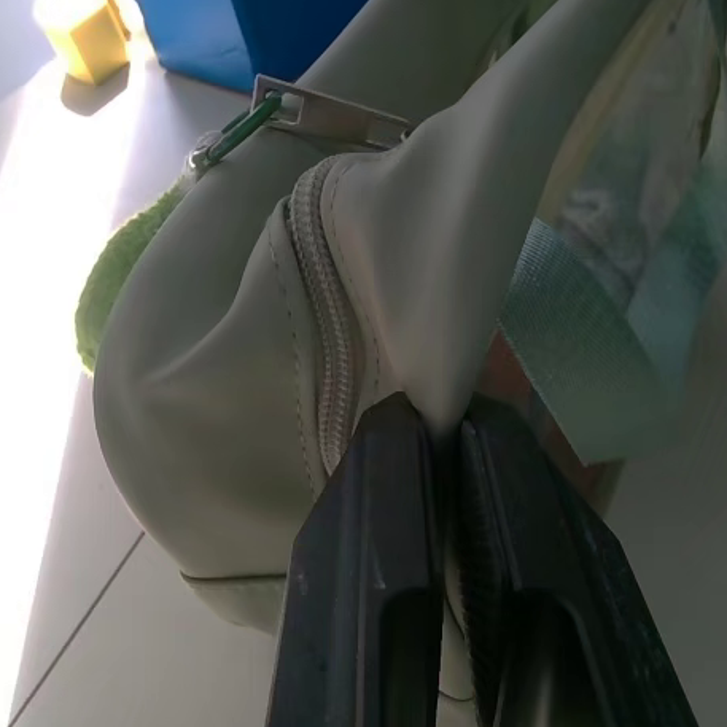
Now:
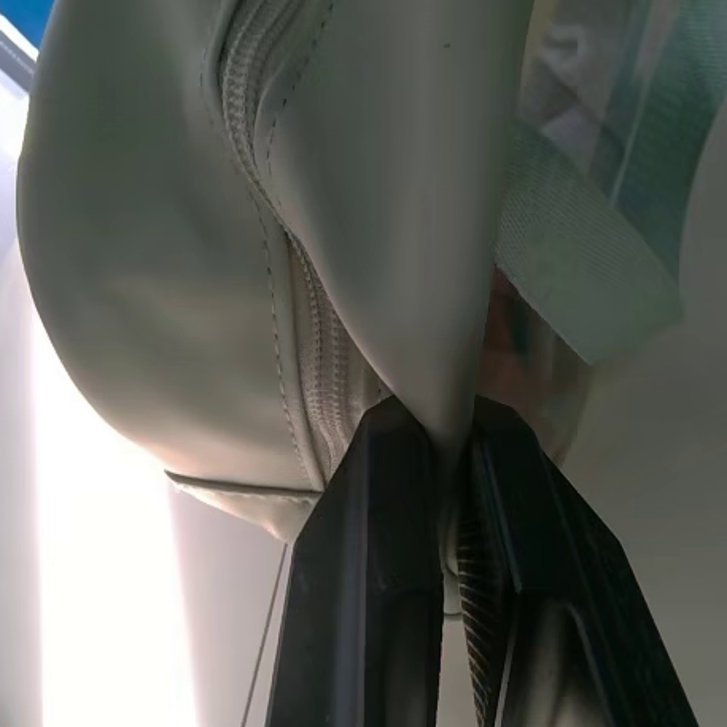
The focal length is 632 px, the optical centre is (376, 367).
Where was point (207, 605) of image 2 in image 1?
[76, 510]
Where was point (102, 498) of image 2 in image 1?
[2, 375]
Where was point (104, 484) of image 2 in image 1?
[10, 362]
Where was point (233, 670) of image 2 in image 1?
[79, 579]
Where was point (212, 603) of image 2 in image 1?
[81, 510]
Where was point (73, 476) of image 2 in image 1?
out of view
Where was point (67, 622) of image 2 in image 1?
out of view
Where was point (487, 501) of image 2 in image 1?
on the gripper
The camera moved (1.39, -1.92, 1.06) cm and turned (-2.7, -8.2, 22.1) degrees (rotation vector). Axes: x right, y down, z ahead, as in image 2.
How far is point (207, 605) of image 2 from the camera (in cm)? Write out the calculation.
Same point in image 1: (76, 510)
Lens distortion: small
With the camera's turn undone = (76, 510) rotated by (2.7, 8.2, -22.1) degrees = (246, 553)
Parallax in y = 553 − 605 = -52 px
Pixels from centre = 553 − 367 = 186 px
Depth = (focal length × move down − pixels from centre × move ahead) / parallax = (632 × (-1.92) − 186 × 1.06) / (-52) = (-1213.44 − 197.16) / (-52) = -1410.6 / (-52) = 27.1 cm
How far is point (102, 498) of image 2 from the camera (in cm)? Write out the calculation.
Same point in image 1: (2, 375)
Lens distortion: small
With the camera's turn undone = (2, 375) rotated by (2.7, 8.2, -22.1) degrees = (137, 460)
Parallax in y = 460 − 498 = -38 px
Pixels from centre = 460 − 367 = 93 px
Depth = (focal length × move down − pixels from centre × move ahead) / parallax = (632 × (-1.92) − 93 × 1.06) / (-38) = (-1213.44 − 98.58) / (-38) = -1312.02 / (-38) = 34.5 cm
